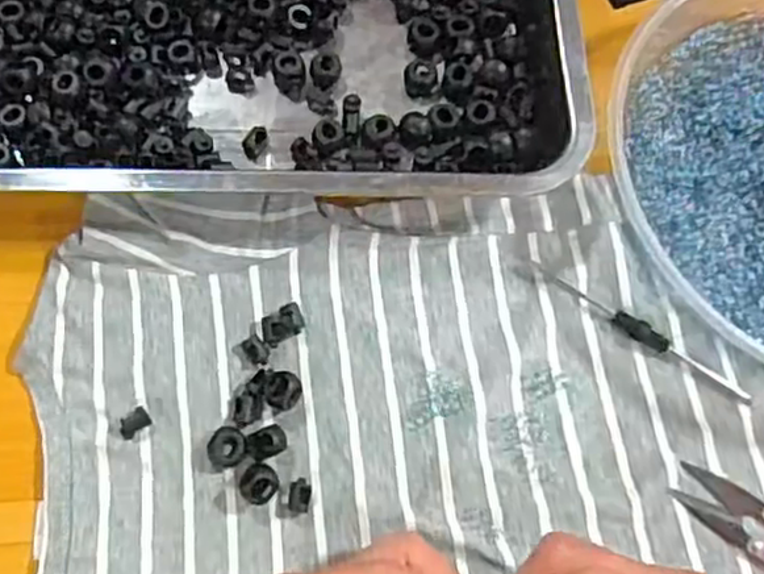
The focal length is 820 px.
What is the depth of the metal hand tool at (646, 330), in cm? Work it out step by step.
Edge pixels: (534, 261), (749, 404)
True size across the line of sight ≈ 12.1 cm
Size in pixels = √((749 - 534)² + (404 - 261)²) = 258 px
Depth = focal length × true size / size in pixels = 820 × 12.1 / 258 = 38.5 cm
